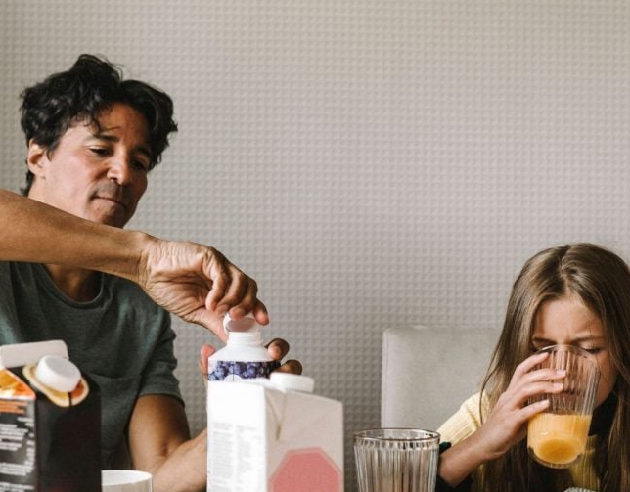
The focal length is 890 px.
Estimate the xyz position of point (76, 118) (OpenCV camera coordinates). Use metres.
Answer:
(-0.44, -0.23, 1.65)

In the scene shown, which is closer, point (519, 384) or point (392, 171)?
point (519, 384)

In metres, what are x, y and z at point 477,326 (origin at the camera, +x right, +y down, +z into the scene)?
(0.37, 0.18, 2.05)

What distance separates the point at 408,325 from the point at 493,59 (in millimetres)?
669

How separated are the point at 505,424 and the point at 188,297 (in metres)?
0.53

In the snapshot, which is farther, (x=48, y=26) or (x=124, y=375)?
(x=48, y=26)

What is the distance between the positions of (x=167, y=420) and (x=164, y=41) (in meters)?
0.98

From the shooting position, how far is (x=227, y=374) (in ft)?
2.64

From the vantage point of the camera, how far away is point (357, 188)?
2.14 meters

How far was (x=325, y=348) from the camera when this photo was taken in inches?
83.6

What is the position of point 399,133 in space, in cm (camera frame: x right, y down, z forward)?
(20, -27, 215)

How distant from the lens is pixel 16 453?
595mm

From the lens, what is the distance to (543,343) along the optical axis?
1610 mm

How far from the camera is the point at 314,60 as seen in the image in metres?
2.14

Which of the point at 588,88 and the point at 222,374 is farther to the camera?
the point at 588,88

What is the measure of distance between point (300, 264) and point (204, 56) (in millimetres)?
544

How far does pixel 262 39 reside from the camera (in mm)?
2140

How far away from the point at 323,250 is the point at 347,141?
0.27 m

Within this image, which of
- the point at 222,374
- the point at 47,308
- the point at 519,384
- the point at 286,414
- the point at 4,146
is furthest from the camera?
the point at 4,146

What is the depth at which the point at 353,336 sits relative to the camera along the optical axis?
2130 millimetres

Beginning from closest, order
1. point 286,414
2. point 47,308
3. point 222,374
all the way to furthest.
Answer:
1. point 286,414
2. point 222,374
3. point 47,308

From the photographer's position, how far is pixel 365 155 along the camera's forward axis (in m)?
2.14

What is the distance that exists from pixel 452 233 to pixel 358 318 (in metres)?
0.30
